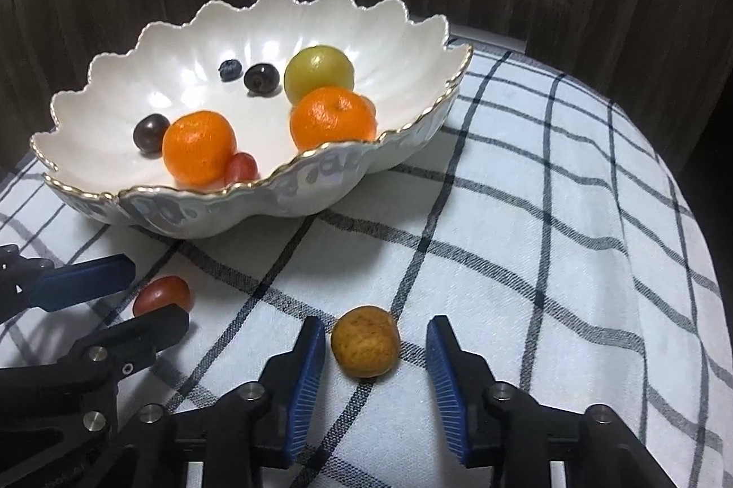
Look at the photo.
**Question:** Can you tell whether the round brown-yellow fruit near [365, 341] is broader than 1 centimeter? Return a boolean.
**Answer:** true

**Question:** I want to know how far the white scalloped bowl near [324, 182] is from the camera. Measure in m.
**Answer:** 0.122

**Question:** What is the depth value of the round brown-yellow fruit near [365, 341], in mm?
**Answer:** 114

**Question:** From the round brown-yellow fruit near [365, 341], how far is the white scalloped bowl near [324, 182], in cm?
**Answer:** 5.7

